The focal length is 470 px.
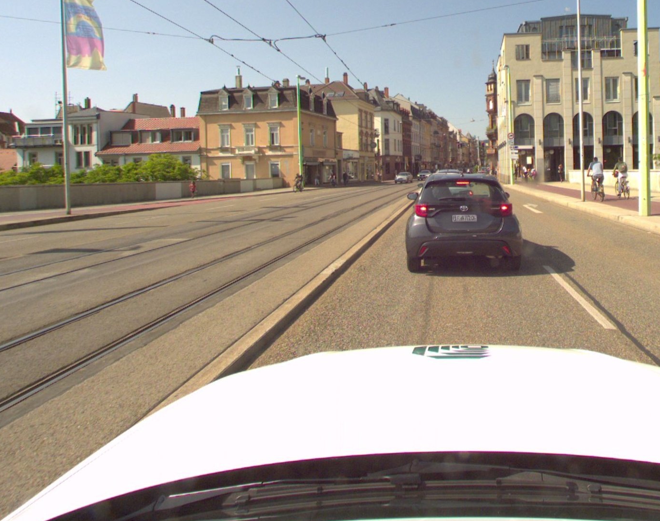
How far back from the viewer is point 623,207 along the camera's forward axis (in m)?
13.4

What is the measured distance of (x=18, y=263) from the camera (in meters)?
9.82

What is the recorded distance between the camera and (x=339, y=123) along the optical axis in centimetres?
6723

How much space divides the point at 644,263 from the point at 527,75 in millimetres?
39841

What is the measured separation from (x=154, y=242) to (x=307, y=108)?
4217 cm

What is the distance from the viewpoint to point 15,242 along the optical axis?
14.3 meters

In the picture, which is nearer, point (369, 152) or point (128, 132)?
point (128, 132)

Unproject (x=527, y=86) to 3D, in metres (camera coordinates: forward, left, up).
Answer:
(43.93, -20.48, 17.80)

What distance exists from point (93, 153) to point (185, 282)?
188 feet

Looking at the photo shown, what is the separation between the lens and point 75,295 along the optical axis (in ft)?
22.4

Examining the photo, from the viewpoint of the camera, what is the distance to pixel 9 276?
28.7 ft

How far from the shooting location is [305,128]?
5066 centimetres

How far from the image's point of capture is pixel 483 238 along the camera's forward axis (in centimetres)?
651

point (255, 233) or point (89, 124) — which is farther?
point (89, 124)

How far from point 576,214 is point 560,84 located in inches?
1260

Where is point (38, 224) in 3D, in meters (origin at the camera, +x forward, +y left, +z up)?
(19.74, 10.09, 1.52)

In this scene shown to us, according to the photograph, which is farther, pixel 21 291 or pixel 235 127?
pixel 235 127

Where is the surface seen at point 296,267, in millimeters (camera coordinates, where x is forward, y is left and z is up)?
(7612, 458, -86)

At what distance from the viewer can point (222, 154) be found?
2064 inches

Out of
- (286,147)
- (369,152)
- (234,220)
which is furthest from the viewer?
(369,152)

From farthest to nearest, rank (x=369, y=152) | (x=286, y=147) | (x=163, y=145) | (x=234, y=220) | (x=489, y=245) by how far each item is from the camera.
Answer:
1. (x=369, y=152)
2. (x=163, y=145)
3. (x=286, y=147)
4. (x=234, y=220)
5. (x=489, y=245)

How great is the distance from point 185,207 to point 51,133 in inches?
1652

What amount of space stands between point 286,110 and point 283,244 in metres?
41.5
